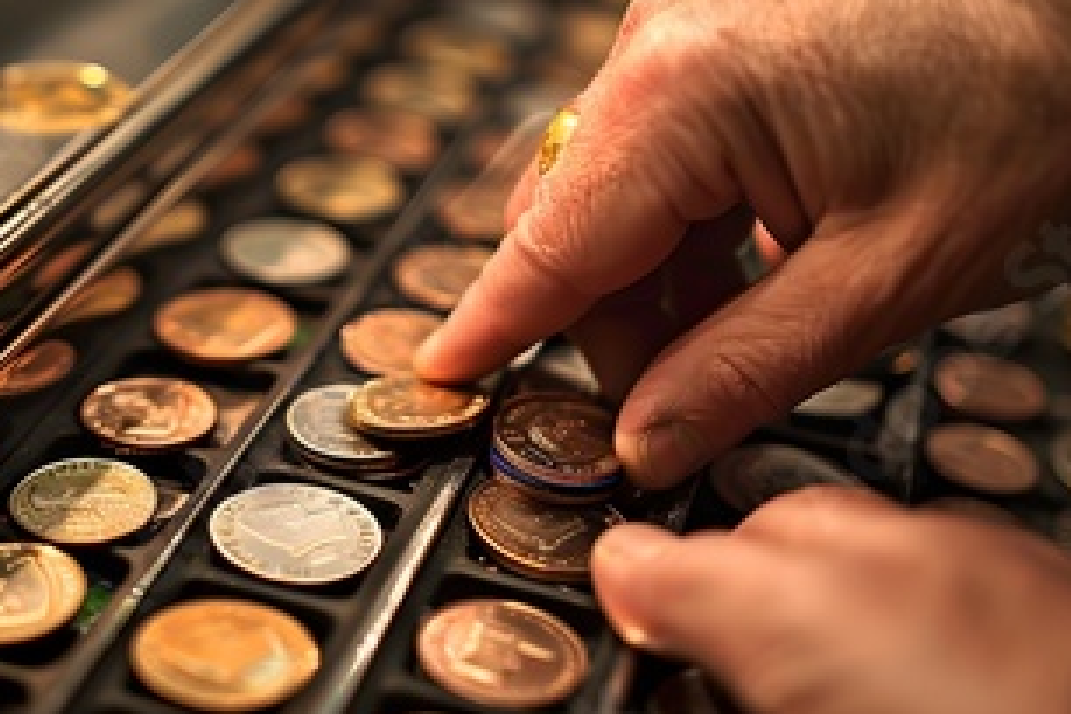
Question: Let me know the length of the silver coin at (295,533). (in cm)
Answer: Best guess, 2.4 centimetres.

Question: Sanity check: how long is the coin at (222,656) really in cm?
Answer: Approximately 2.5 centimetres.

Question: How far off is the silver coin at (295,533) from whoever took this picture in cm?
Answer: I'd estimate 34.9 centimetres.

Question: How far into the scene is the coin at (222,656), counting from the camera in cm?
Answer: Close to 32.8 centimetres.

